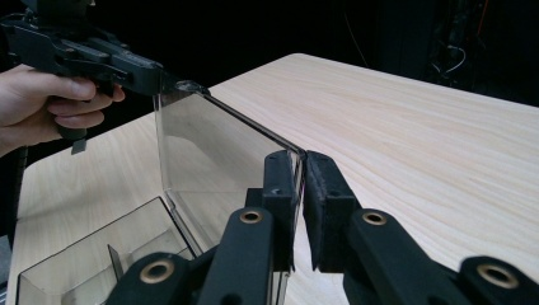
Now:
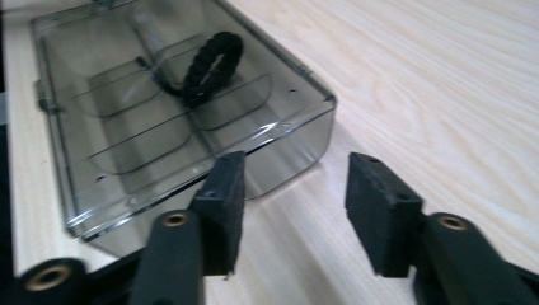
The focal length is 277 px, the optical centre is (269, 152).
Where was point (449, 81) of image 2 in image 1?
hidden
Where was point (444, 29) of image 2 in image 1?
[390, 198]
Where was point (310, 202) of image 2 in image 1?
out of view
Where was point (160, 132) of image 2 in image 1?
out of view
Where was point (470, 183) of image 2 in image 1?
out of view
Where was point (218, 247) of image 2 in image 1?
on the gripper
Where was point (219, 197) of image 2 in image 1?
on the gripper
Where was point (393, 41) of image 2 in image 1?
hidden
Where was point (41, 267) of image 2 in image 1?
on the gripper
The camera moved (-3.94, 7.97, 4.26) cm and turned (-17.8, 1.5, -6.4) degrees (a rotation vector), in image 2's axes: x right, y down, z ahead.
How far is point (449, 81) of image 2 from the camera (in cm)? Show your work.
In image 1: hidden, so can't triangulate
Depth by eye ≈ 20.2 cm
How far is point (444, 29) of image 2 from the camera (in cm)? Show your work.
In image 1: (390, 198)
Lens distortion: small
Corrected for the turn = (390, 198) rotated by (17.8, -1.5, 6.4) degrees = (379, 124)
Parallax in y = 124 − 29 = 95 px
Pixels from centre = 124 − 152 = -28 px
Depth = (focal length × move down − pixels from centre × move ahead) / parallax = (277 × 7.97 − (-28) × 4.26) / 95 = (2207.69 − (-119.28)) / 95 = 2326.97 / 95 = 24.5 cm
